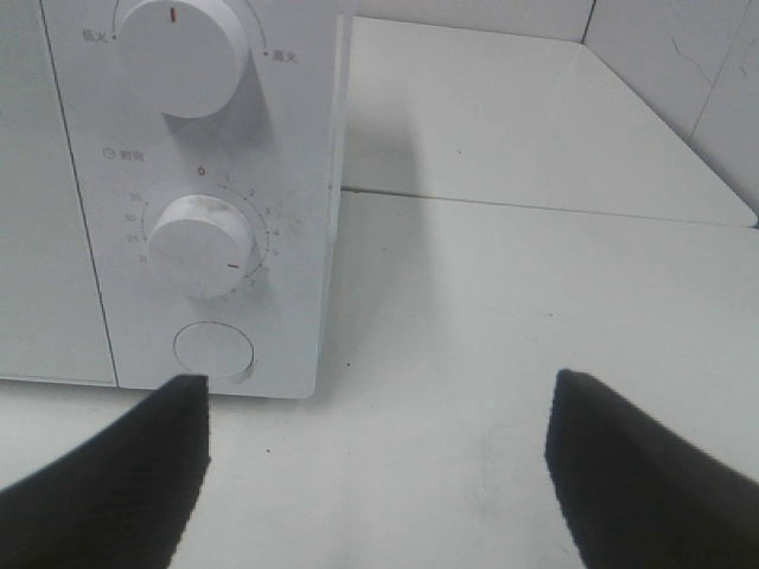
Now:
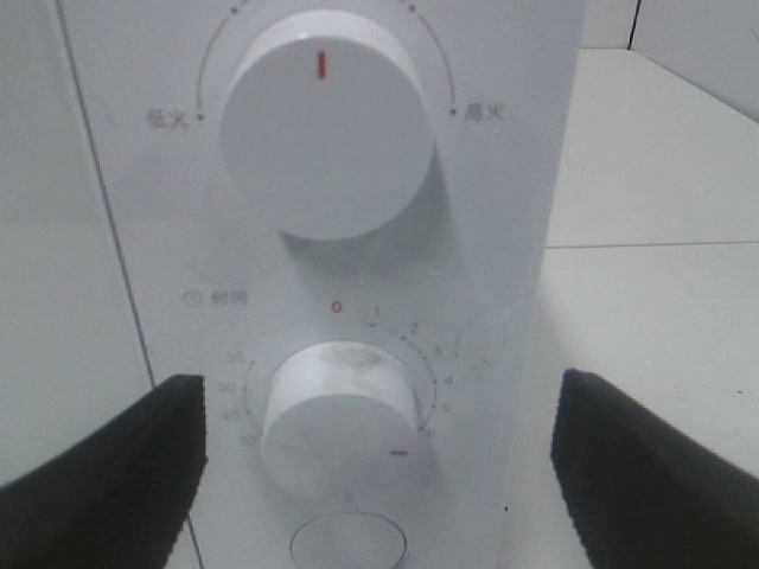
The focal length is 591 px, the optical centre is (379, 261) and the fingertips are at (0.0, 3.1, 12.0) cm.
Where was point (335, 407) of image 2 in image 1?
[191, 227]
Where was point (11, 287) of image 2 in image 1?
out of view
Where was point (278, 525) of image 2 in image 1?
[165, 327]
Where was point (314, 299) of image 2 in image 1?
[186, 164]
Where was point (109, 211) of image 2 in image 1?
[58, 90]
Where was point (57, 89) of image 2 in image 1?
[29, 9]
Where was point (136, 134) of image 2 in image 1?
[76, 43]
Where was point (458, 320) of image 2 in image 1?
[280, 191]
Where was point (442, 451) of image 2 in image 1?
[275, 285]
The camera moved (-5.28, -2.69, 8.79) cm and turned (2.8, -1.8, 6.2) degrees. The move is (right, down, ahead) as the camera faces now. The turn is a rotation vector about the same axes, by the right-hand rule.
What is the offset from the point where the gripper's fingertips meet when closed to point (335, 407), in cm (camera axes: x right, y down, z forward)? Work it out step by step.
Same point in image 1: (191, 227)
Lens distortion: small
Corrected for the turn = (191, 227) rotated by (-2.8, 1.8, -6.2) degrees = (210, 275)
Parallax in y = 275 - 407 = -132 px
Pixels from centre = 275 - 261 = 14 px
Depth = (focal length * move down - pixels from centre * move ahead) / parallax = (591 * (-2.69) - 14 * 8.79) / (-132) = (-1589.79 - 123.06) / (-132) = -1712.85 / (-132) = 13.0 cm
Right of the camera = (x - centre x) * depth / focal length = (335 - 379) * 13.0 / 591 = -1.0 cm
Down from the camera = (y - centre y) * depth / focal length = (407 - 261) * 13.0 / 591 = 3.2 cm
Offset = (right, down, depth) - fingertips = (-1.0, 3.2, 13.0) - (0.0, 3.1, 12.0) = (-1.0, 0.1, 1.0) cm
Would the fingertips close on that exact spot? maybe
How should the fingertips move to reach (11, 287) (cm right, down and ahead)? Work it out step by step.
Same point in image 1: out of view, so can't triangulate
Depth by eye: about 13.5 cm
Right of the camera = (x - centre x) * depth / focal length = (11 - 379) * 13.5 / 591 = -8.4 cm
Down from the camera = (y - centre y) * depth / focal length = (287 - 261) * 13.5 / 591 = 0.6 cm
Offset = (right, down, depth) - fingertips = (-8.4, 0.6, 13.5) - (0.0, 3.1, 12.0) = (-8.4, -2.5, 1.5) cm
Would the fingertips close on that exact spot? no
